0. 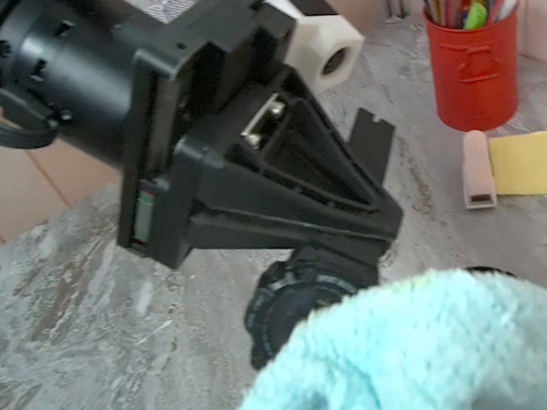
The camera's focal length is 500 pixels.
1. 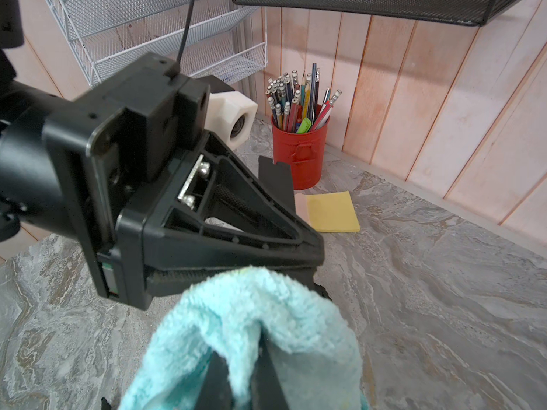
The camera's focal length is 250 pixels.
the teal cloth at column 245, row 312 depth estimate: 3.0 in.
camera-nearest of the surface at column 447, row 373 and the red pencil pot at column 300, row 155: The surface at column 447, row 373.
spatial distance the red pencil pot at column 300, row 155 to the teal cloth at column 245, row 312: 14.7 in.
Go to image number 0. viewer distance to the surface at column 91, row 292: 21.0 in.
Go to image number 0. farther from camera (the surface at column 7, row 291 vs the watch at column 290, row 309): The surface at column 7, row 291.
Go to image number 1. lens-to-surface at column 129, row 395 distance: 3.0 in.
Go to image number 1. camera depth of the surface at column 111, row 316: 13.0 in.
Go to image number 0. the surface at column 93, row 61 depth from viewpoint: 7.4 in.
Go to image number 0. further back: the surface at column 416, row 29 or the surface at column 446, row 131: The surface at column 416, row 29.
